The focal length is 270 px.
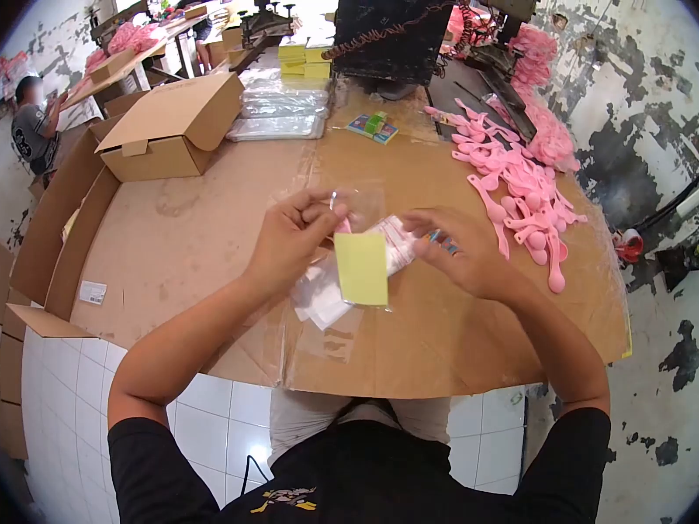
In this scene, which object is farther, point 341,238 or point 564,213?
point 564,213

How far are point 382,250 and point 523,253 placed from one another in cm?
29.7

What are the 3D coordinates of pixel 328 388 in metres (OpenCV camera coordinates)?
(-0.027, 0.159, 0.311)

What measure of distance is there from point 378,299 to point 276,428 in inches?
16.32

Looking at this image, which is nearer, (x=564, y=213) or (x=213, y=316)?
(x=213, y=316)

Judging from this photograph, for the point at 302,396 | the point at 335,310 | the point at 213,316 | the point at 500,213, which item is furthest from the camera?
the point at 302,396

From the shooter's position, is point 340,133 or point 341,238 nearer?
point 341,238

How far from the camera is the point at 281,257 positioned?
27.5cm

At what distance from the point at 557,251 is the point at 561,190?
25.2 cm

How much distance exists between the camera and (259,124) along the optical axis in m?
0.499

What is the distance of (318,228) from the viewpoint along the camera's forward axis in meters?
0.280

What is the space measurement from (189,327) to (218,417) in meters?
1.020

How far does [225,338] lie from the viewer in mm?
294

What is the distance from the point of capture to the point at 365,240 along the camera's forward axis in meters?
0.295

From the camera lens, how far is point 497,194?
45.6cm

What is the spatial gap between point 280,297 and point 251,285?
72 millimetres

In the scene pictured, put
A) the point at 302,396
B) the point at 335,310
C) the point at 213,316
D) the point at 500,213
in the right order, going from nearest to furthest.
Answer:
the point at 213,316, the point at 335,310, the point at 500,213, the point at 302,396

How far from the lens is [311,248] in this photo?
27.9 centimetres

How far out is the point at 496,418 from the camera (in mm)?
1015

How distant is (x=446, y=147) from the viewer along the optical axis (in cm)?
50.7

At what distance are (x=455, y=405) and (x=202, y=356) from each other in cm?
118.8

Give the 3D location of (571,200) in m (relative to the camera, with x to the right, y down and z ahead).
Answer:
(0.549, -0.153, 0.484)

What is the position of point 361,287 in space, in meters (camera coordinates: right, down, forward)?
(0.014, 0.030, 0.319)
